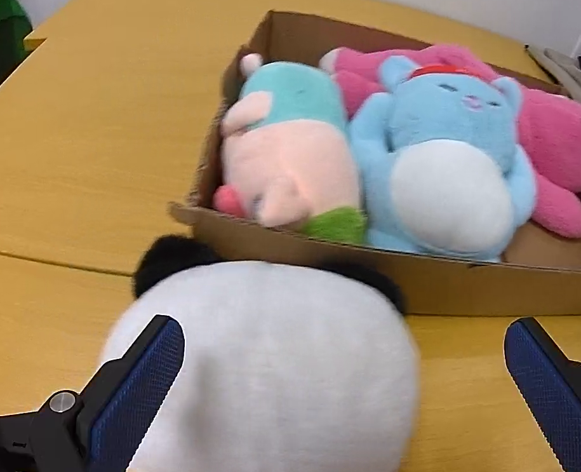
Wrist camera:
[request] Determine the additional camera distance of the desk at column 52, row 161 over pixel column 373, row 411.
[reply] 18.9 cm more distance.
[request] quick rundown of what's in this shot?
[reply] A gripper is over a yellowish wooden surface with a white plush with black ears in front of an open box holding several colorful plush toys.
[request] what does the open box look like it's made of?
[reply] It looks like it's made of brown cardboard.
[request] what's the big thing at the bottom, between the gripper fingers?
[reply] a black and white plush toy
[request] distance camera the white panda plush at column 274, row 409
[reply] Close to 13.4 cm.
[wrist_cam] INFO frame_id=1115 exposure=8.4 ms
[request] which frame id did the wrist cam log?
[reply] frame 1115
